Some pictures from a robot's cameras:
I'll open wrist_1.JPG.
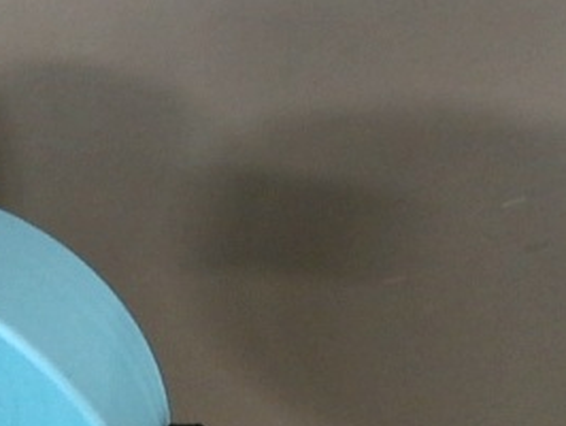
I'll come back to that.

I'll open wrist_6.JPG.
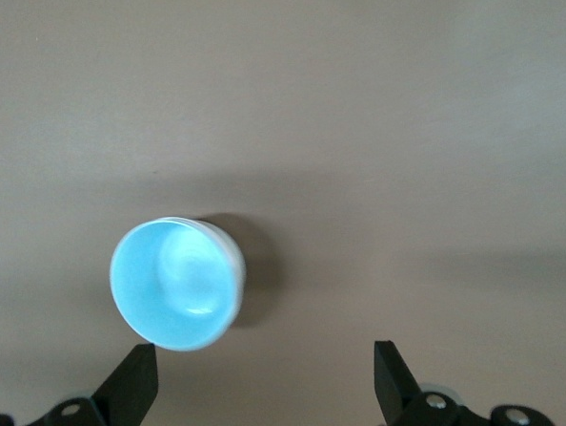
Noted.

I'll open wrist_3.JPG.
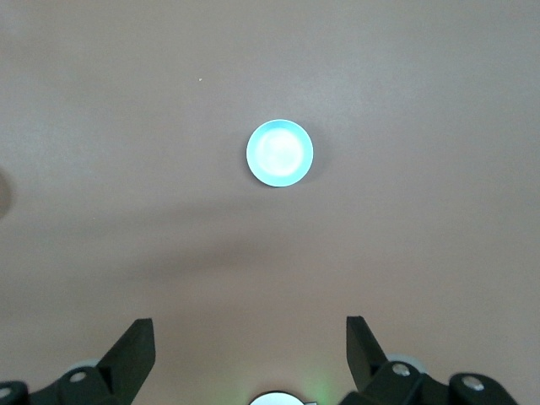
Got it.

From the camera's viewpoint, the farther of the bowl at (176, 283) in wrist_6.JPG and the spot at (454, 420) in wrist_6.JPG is the bowl at (176, 283) in wrist_6.JPG.
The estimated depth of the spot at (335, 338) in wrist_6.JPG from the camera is 35.8 cm.
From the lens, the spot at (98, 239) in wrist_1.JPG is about 26.6 cm away.
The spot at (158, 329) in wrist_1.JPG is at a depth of 27.3 cm.
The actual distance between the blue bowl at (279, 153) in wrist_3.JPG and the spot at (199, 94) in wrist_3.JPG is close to 18.5 cm.
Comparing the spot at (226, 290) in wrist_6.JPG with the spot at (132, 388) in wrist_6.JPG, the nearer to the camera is the spot at (132, 388) in wrist_6.JPG.
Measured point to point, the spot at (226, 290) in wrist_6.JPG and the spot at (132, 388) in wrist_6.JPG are 23.0 cm apart.
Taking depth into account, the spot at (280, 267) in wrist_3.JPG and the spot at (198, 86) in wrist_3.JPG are 38.6 cm apart.
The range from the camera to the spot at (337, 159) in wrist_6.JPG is 32.9 cm.
